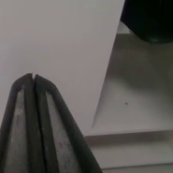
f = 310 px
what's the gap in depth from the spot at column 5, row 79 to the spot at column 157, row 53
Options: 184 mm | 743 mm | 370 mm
370 mm
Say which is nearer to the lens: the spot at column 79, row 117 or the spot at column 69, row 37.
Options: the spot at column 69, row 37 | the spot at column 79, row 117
the spot at column 69, row 37
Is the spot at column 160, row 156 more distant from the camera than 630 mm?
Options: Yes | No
Yes
